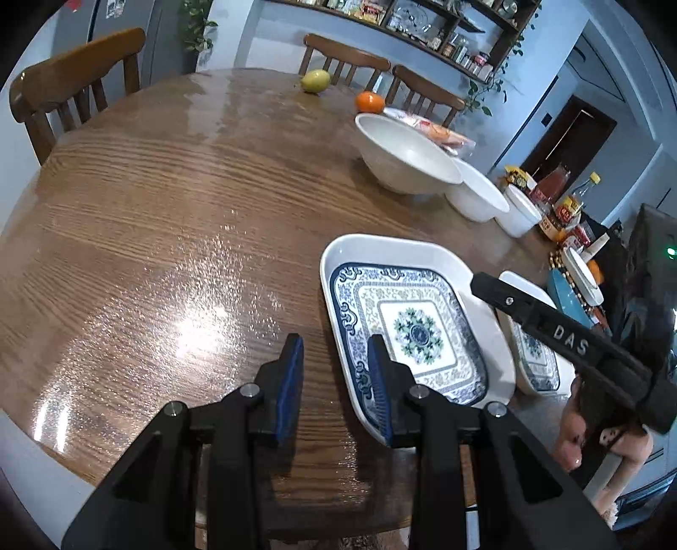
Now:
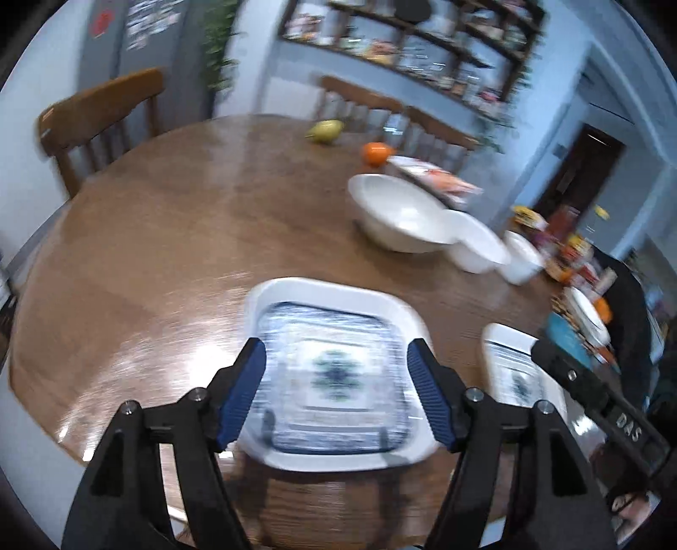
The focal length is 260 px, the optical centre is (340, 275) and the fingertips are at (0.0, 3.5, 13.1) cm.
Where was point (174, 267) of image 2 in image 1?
[155, 211]
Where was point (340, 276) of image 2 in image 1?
[344, 214]
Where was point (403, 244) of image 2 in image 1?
[409, 184]
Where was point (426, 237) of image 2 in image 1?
[436, 175]
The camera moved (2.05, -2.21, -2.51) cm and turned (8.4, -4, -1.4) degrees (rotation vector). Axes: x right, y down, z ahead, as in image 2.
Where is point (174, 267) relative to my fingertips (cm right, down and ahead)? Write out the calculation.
Match in image 1: (155, 211)
Lens distortion: too large to triangulate
Depth by eye ~ 20.2 cm
Right of the camera ~ -15.2 cm
Down from the camera ~ -0.7 cm
Offset = (right, down, depth) - fingertips = (-15.2, -0.7, 20.2) - (0.0, 3.5, 13.1) = (-15.2, -4.2, 7.1) cm
Between the fingers? no
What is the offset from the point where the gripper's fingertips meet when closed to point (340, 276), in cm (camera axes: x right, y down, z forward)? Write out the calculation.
Match in image 1: (344, 214)
Lens distortion: small
With the camera's turn undone = (344, 214) rotated by (-8.4, 4, 1.4) degrees = (363, 253)
Disparity in x = 363 - 340 = 23 px
Pixels from centre = 363 - 340 = 23 px
Depth = (focal length * move right - pixels from centre * move ahead) / disparity = (260 * 2.05 - 23 * (-2.51)) / 23 = (533 - (-57.73)) / 23 = 590.73 / 23 = 25.7 cm
Right of the camera = (x - centre x) * depth / focal length = (340 - 340) * 25.7 / 260 = 0.0 cm
Down from the camera = (y - centre y) * depth / focal length = (276 - 275) * 25.7 / 260 = 0.1 cm
Offset = (right, down, depth) - fingertips = (0.0, 0.1, 25.7) - (0.0, 3.5, 13.1) = (0.0, -3.4, 12.6) cm
Between the fingers? no
